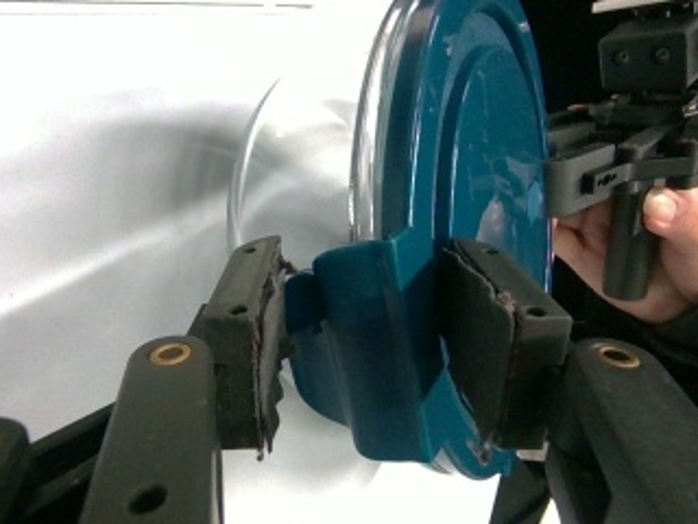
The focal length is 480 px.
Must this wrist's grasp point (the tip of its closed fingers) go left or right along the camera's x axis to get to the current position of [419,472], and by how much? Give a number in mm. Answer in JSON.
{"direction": "right", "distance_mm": 26}

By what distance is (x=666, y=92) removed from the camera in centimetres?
24.5

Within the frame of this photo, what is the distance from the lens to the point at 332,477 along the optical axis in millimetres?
166

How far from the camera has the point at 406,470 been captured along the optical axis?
193mm

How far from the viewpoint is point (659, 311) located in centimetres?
28.4

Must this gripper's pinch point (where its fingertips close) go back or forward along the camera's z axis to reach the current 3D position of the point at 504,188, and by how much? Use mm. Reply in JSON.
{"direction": "forward", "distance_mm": 53}

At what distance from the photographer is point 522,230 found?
18.0 centimetres

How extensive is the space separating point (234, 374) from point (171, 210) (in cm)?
10.6

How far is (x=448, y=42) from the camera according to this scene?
0.382 ft

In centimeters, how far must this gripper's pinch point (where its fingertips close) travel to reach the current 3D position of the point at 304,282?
1.8

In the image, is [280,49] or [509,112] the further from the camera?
[280,49]

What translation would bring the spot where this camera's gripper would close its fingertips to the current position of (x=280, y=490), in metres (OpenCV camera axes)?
(-0.025, 0.065, 0.035)

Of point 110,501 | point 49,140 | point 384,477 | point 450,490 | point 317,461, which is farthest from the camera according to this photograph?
point 450,490

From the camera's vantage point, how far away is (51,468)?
60mm

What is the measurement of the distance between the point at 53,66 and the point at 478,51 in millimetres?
138

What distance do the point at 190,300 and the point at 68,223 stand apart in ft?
0.142

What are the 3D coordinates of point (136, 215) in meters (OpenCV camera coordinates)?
(-0.070, -0.016, 0.152)

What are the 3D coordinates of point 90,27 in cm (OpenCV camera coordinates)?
(-9.7, -8.8, 17.1)

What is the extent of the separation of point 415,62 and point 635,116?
192 mm

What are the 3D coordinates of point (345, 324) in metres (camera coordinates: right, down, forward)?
(-0.001, 0.012, 0.095)

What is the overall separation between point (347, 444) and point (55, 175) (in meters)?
0.135

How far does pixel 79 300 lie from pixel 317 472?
0.095m

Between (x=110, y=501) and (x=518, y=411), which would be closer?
(x=110, y=501)

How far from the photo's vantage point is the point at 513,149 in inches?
6.75

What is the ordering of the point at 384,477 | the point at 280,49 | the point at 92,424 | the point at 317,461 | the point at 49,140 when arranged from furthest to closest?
1. the point at 280,49
2. the point at 384,477
3. the point at 317,461
4. the point at 49,140
5. the point at 92,424

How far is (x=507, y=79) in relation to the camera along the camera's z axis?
0.532ft

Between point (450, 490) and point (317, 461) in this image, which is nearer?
point (317, 461)
